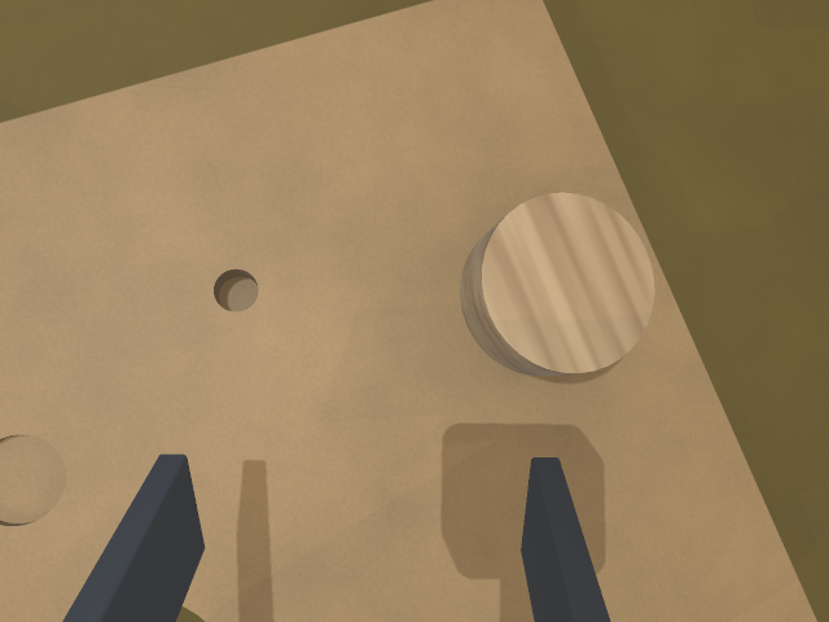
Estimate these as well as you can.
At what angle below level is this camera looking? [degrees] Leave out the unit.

77

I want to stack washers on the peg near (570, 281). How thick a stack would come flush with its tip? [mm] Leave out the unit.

22

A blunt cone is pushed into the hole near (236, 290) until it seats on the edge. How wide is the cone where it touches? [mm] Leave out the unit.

11

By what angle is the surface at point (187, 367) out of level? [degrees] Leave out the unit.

0

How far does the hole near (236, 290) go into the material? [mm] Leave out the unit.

10

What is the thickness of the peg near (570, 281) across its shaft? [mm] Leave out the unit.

46

